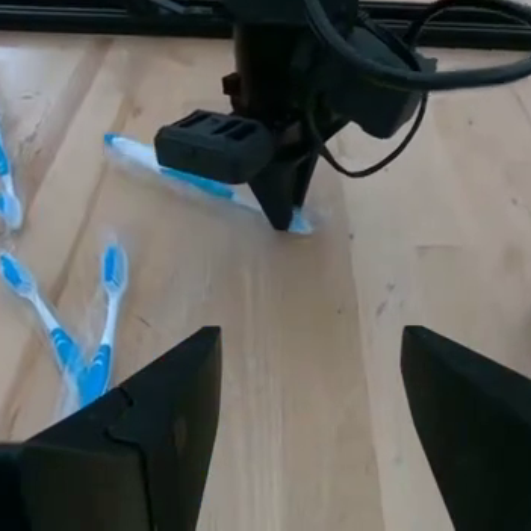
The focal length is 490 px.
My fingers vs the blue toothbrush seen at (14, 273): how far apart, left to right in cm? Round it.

16 to the left

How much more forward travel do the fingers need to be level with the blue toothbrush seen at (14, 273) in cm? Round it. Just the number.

17

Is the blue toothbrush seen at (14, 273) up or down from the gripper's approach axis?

down

